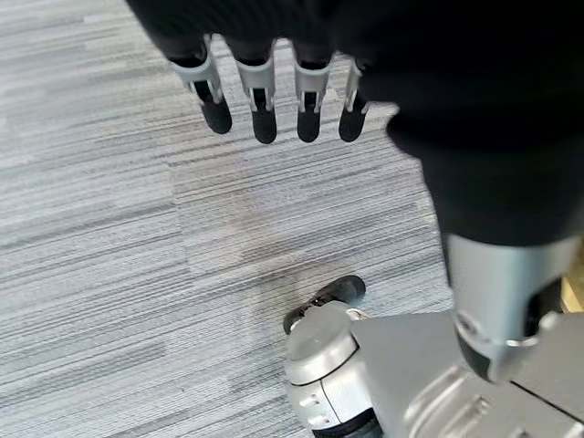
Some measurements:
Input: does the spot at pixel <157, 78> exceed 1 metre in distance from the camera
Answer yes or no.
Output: No
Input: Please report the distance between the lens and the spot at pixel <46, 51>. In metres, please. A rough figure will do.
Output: Around 0.72 metres
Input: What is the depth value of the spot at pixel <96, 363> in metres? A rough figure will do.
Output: Around 0.52 metres
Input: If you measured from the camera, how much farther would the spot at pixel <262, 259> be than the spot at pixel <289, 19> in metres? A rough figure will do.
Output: Around 0.54 metres
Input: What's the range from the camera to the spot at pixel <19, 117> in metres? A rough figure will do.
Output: Around 0.66 metres
